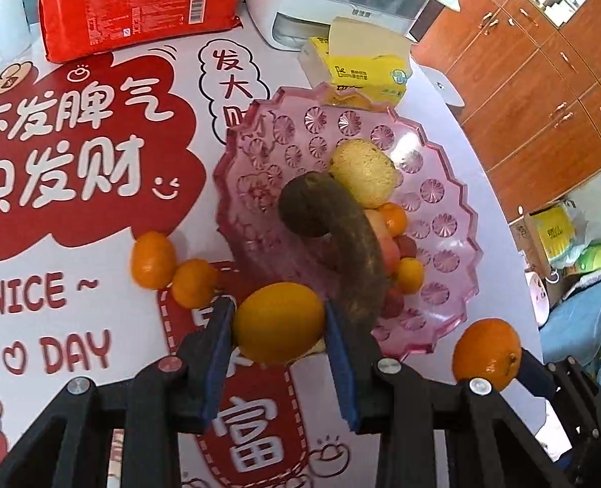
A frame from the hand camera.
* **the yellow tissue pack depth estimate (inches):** 14.1
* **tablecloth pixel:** (85, 331)
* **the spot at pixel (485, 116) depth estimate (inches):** 59.4
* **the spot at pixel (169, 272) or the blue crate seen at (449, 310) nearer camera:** not found
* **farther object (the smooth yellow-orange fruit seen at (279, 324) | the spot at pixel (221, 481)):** spot at pixel (221, 481)
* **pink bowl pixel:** (453, 211)
